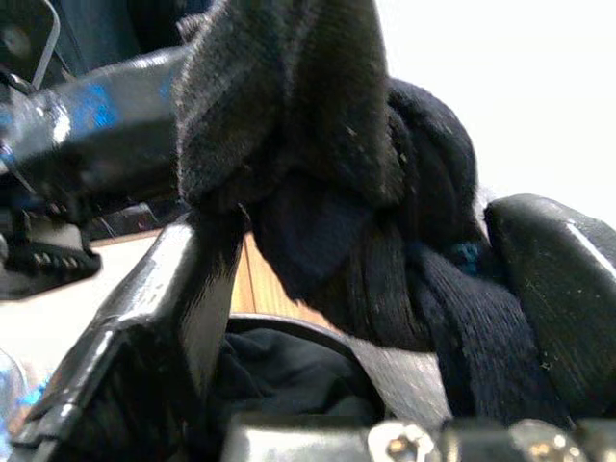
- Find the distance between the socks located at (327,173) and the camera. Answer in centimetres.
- Somewhere near 7.5 cm.
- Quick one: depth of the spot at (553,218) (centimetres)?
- Its depth is about 7.4 cm.
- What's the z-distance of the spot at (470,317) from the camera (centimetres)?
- It's 7.5 cm away.
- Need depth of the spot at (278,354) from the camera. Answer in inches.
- It's 12.8 in away.
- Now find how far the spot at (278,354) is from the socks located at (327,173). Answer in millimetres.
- Straight line: 279 mm.
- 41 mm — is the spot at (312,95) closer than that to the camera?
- No
